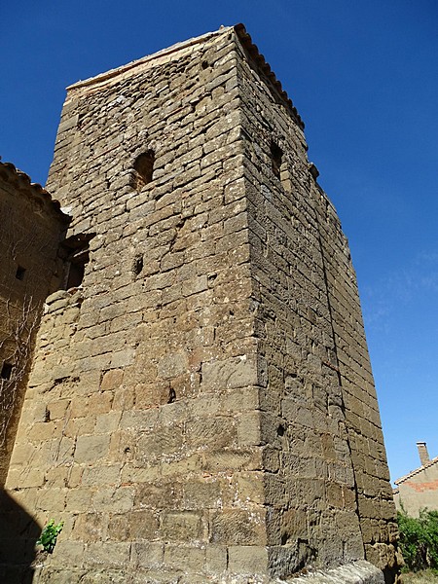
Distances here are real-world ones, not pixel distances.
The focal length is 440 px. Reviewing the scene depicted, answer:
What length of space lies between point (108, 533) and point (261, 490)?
1.38 m

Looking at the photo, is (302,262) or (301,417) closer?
(301,417)

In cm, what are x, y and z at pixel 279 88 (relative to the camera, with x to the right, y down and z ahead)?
(83, -279, 607)

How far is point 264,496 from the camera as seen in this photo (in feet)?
9.20

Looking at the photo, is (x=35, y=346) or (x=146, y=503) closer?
(x=146, y=503)

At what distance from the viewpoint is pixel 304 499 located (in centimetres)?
324

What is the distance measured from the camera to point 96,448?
150 inches

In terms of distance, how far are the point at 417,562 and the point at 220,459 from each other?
15298 millimetres

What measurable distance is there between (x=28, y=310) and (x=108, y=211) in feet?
4.83

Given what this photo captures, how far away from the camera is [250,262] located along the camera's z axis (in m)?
3.63

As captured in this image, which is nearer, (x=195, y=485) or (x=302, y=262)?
(x=195, y=485)

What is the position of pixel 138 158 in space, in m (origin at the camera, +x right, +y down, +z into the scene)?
(-0.96, -1.61, 5.33)

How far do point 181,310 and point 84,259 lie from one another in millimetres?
2397

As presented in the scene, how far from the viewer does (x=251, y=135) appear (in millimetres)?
4590

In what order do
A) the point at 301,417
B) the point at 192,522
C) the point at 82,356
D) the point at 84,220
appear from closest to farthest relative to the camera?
the point at 192,522, the point at 301,417, the point at 82,356, the point at 84,220

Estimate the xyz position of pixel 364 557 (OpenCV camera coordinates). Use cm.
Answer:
(128, 233, 389)

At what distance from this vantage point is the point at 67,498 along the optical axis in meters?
3.79

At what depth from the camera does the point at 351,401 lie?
5328 millimetres

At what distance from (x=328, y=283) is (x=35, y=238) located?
3.78 m

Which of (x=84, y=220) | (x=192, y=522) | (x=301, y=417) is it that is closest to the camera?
(x=192, y=522)

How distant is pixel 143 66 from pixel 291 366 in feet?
16.0

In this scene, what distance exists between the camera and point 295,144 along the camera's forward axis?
6.06 meters

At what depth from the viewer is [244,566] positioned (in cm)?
267
